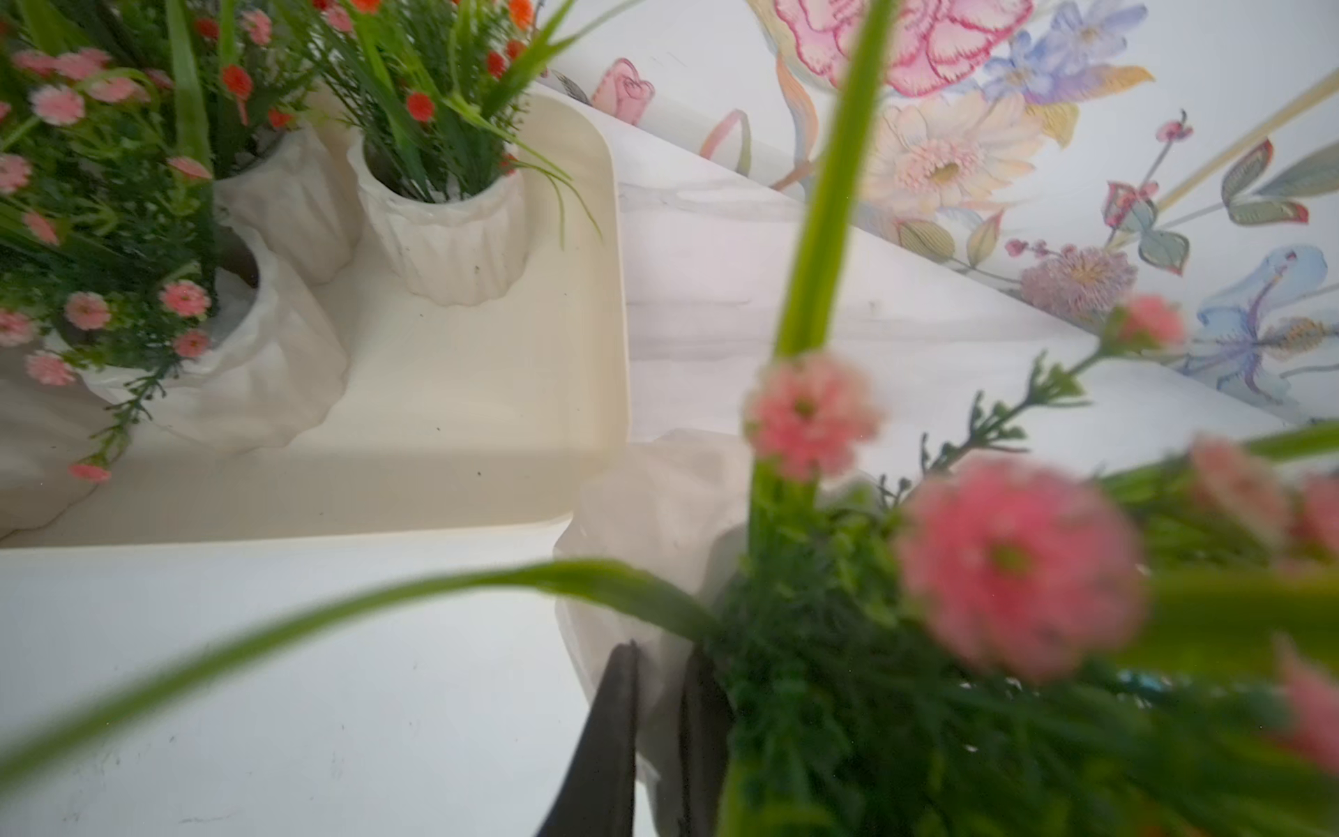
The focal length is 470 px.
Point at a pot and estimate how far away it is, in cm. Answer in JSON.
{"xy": [290, 199], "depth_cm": 24.7}
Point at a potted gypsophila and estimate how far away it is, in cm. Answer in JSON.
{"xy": [146, 283], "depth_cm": 16.8}
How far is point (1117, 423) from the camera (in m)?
0.425
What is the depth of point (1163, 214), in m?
0.368
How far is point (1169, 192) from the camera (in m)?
0.355
